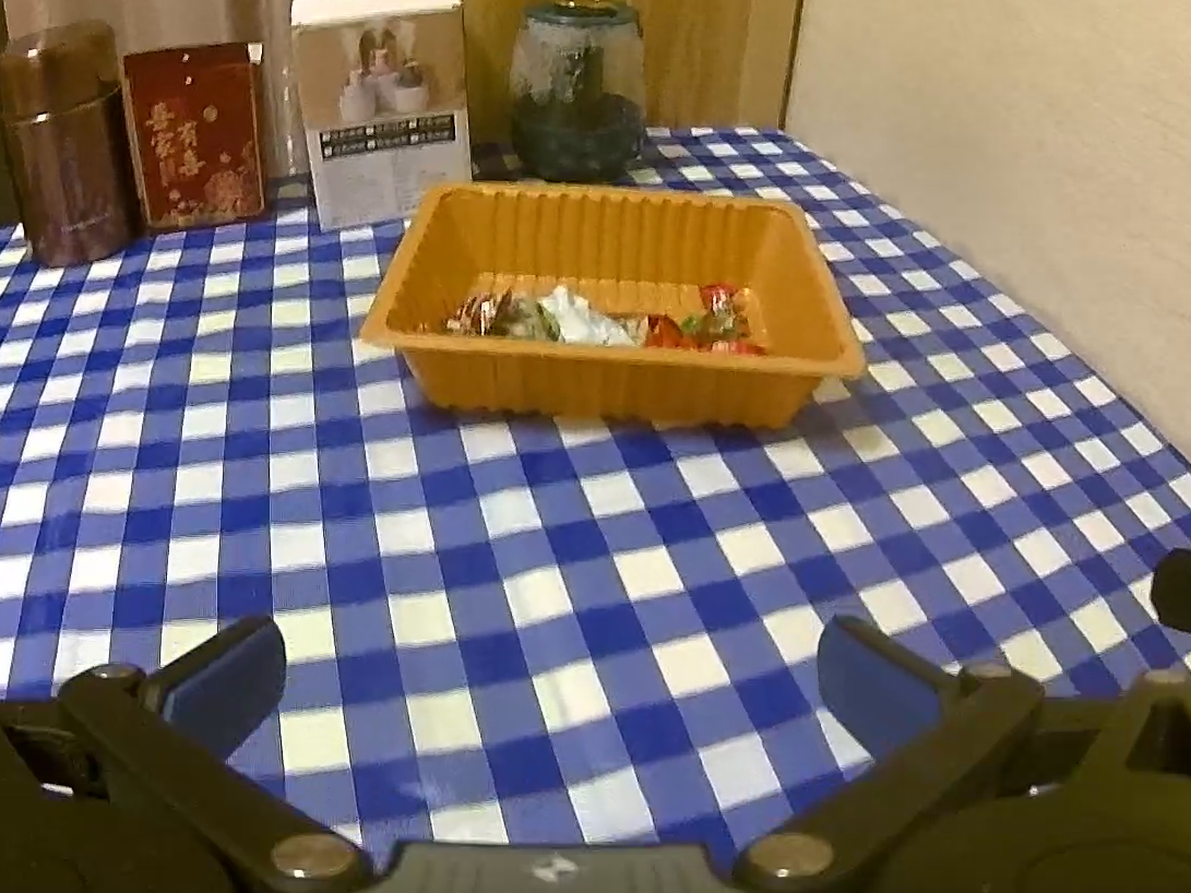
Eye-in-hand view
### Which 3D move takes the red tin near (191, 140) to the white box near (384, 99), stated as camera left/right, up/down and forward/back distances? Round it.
0.17 meters to the right, 0.02 meters up and 0.00 meters forward

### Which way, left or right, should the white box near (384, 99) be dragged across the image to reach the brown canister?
Left

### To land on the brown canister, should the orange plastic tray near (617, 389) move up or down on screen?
Up

